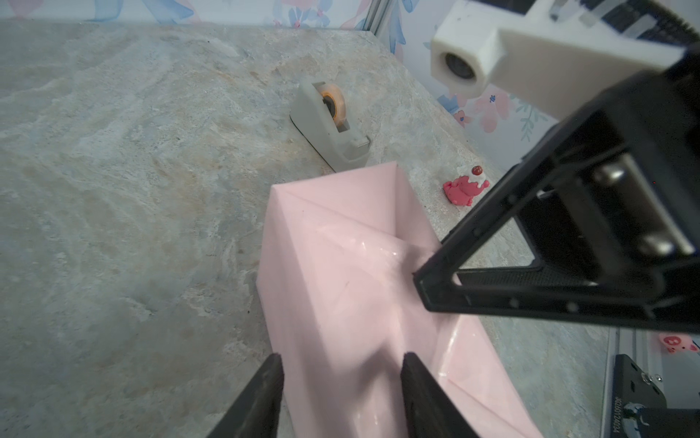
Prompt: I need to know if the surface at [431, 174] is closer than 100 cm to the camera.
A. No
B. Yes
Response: B.

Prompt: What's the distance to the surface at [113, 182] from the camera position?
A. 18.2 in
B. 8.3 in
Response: B.

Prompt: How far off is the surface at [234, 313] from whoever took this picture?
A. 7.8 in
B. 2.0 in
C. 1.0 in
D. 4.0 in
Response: A.

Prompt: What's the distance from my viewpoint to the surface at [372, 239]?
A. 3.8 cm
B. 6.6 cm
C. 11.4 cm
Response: C.

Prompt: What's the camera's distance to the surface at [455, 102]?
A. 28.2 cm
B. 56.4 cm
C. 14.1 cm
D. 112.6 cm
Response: B.

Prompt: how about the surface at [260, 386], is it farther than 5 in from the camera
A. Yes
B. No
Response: B.

